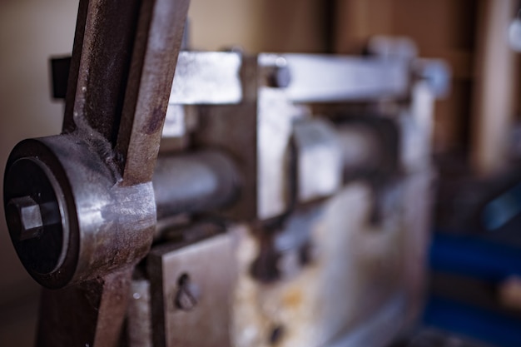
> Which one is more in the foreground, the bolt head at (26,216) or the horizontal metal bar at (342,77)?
The bolt head.
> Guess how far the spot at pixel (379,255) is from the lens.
68.2 cm.
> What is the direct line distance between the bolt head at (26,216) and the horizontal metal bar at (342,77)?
29.5 cm.
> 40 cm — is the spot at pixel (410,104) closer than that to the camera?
No.
